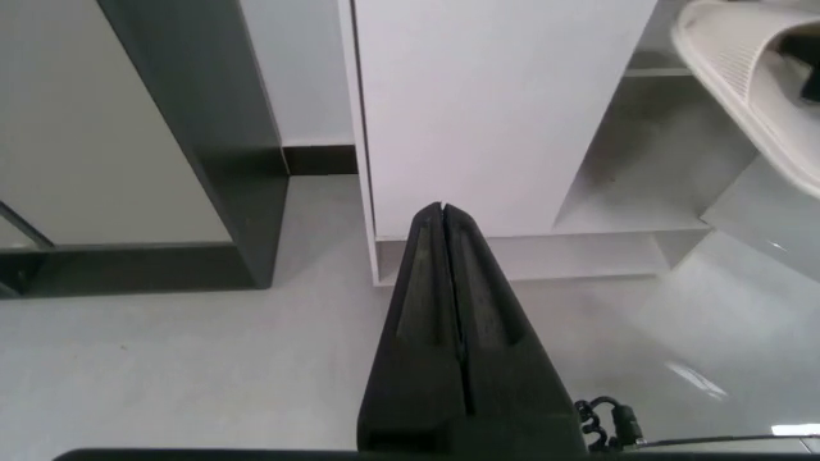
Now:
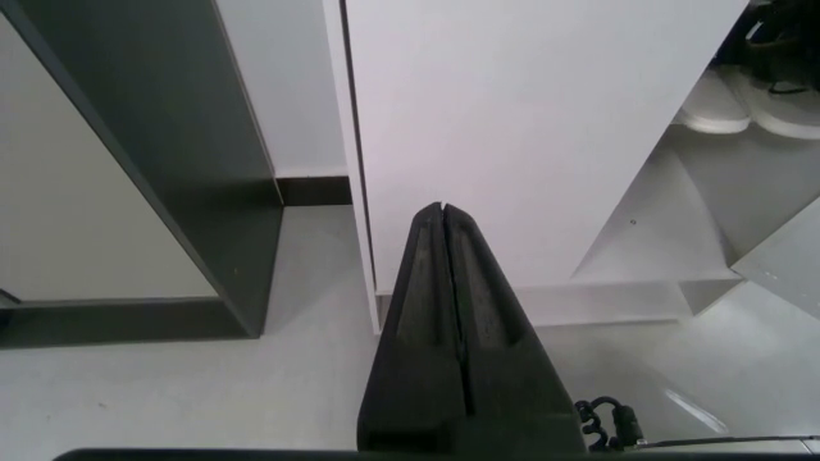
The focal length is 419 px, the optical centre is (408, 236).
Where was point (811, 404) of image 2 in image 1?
[776, 347]
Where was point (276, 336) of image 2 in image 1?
[283, 288]
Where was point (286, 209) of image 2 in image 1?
[292, 178]
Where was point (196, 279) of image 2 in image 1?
[213, 224]
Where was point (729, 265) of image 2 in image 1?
[698, 216]
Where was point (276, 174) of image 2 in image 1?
[282, 143]
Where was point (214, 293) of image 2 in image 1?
[229, 240]
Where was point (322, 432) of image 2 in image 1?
[326, 371]
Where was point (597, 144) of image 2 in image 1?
[565, 85]
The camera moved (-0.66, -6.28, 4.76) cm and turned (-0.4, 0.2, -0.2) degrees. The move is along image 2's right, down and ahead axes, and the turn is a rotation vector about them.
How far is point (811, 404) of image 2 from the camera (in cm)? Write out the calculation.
Match in image 1: (776, 347)
Lens distortion: small
Corrected for the turn = (776, 347) rotated by (0.4, -0.2, 0.2) degrees = (772, 345)
Parallax in y = 345 - 404 = -59 px
Pixels from centre = 345 - 236 = 109 px
Depth = (focal length * move down - pixels from centre * move ahead) / parallax = (419 * (-6.28) - 109 * 4.76) / (-59) = (-2631.32 - 518.84) / (-59) = -3150.16 / (-59) = 53.4 cm
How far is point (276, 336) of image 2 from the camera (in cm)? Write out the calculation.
Match in image 1: (283, 288)
Lens distortion: small
Corrected for the turn = (283, 288) rotated by (0.4, -0.2, 0.2) degrees = (281, 285)
Parallax in y = 285 - 336 = -51 px
Pixels from centre = 285 - 236 = 49 px
Depth = (focal length * move down - pixels from centre * move ahead) / parallax = (419 * (-6.28) - 49 * 4.76) / (-51) = (-2631.32 - 233.24) / (-51) = -2864.56 / (-51) = 56.2 cm
